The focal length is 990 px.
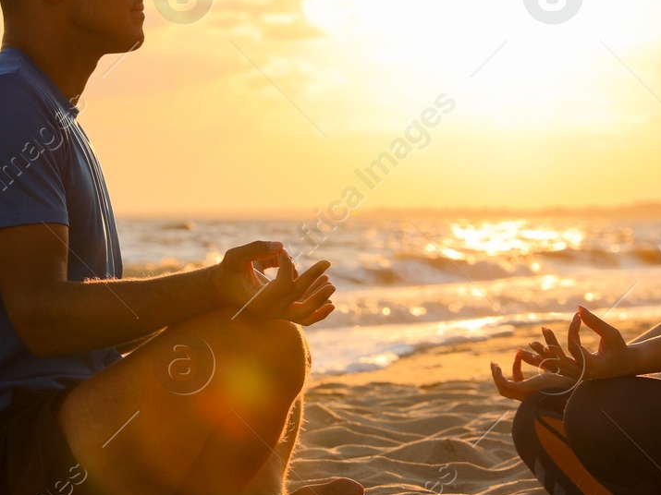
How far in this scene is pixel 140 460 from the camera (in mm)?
2502

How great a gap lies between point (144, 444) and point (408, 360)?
5.79 m

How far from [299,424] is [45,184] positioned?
4.07ft

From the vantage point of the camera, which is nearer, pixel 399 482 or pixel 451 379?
pixel 399 482

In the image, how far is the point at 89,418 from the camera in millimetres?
2454

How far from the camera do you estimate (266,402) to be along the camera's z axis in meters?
2.64

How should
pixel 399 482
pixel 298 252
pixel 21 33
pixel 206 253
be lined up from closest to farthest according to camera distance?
1. pixel 21 33
2. pixel 399 482
3. pixel 206 253
4. pixel 298 252

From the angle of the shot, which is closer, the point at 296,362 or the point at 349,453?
the point at 296,362

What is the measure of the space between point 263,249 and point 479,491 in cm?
168

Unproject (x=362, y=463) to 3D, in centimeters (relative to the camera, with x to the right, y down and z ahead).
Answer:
(13, 87, 408)

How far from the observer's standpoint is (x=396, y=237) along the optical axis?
107 feet

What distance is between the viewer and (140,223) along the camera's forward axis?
126 feet

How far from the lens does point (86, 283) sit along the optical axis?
2.38 meters

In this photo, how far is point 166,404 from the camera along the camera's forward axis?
242 centimetres

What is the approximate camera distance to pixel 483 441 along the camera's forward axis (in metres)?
4.48

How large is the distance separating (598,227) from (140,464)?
48.8m

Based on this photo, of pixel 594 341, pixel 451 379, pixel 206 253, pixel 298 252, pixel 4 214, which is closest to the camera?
pixel 4 214

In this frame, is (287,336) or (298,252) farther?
(298,252)

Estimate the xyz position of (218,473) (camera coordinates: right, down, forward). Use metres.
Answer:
(-0.31, 0.63, 2.82)

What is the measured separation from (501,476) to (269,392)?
1.54 meters

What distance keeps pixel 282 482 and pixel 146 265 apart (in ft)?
47.4

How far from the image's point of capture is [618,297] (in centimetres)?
1469

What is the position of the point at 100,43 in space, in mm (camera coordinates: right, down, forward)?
(-680, -604, 2910)
